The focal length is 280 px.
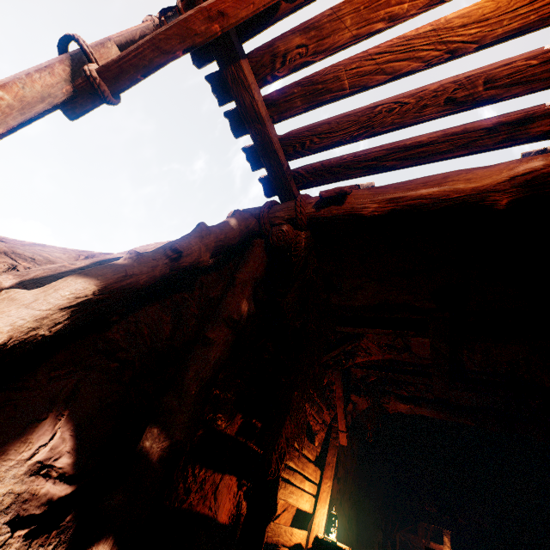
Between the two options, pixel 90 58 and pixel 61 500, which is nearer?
pixel 61 500

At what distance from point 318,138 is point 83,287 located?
286 cm

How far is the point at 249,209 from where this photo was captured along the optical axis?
4051mm

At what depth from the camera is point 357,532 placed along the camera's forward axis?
841 cm

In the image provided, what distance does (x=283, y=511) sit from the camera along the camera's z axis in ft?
18.5

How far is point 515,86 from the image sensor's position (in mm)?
2391

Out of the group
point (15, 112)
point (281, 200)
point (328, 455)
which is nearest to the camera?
point (15, 112)

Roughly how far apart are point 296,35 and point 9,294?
3.20m

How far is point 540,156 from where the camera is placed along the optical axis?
7.95ft

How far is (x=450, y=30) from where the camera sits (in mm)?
2271

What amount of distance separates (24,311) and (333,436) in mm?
6266

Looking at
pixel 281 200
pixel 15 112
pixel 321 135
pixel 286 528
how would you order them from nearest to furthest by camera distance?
pixel 15 112 → pixel 321 135 → pixel 281 200 → pixel 286 528

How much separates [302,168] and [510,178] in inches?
85.5

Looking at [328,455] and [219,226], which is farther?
[328,455]

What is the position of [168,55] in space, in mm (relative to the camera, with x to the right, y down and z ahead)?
(-823, -1689, 2115)

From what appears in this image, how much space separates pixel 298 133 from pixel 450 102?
5.08 feet

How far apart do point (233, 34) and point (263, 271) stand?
257cm

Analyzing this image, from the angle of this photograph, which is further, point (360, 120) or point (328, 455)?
point (328, 455)

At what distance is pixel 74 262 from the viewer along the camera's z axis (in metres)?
2.73

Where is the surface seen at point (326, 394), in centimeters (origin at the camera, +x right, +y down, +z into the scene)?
(120, 276, 632)

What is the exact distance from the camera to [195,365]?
280cm

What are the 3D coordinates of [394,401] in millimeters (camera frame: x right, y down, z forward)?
(2692, 2866, 6219)

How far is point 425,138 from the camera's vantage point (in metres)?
2.89
